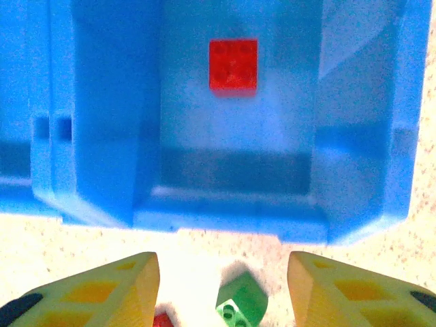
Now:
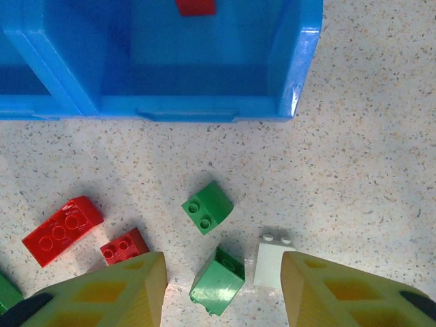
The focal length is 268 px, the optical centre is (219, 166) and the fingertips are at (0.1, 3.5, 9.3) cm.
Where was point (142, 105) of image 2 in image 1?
[177, 221]
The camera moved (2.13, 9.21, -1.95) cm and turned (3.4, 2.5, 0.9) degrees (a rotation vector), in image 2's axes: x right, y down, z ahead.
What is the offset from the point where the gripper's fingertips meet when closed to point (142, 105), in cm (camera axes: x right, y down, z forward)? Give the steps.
Match in image 1: (177, 221)
Lens distortion: small
Without the rotation = (177, 221) rotated by (-3.4, -2.5, -0.9) degrees = (165, 239)
Disparity in y = 239 − 105 = 134 px
Pixels from centre = 239 − 166 = 73 px
Depth = (focal length × move down − pixels from centre × move ahead) / disparity = (268 × 9.21 − 73 × (-1.95)) / 134 = (2468.28 − (-142.35)) / 134 = 2610.63 / 134 = 19.5 cm
Right of the camera = (x − centre x) × depth / focal length = (142 − 219) × 19.5 / 268 = -5.6 cm
Down from the camera = (y − centre y) × depth / focal length = (105 − 166) × 19.5 / 268 = -4.4 cm
From the fingertips = (right, down, depth) − fingertips = (-5.6, -4.4, 19.5) − (0.1, 3.5, 9.3) = (-5.7, -7.9, 10.2) cm
Is that point where the fingertips would close? no
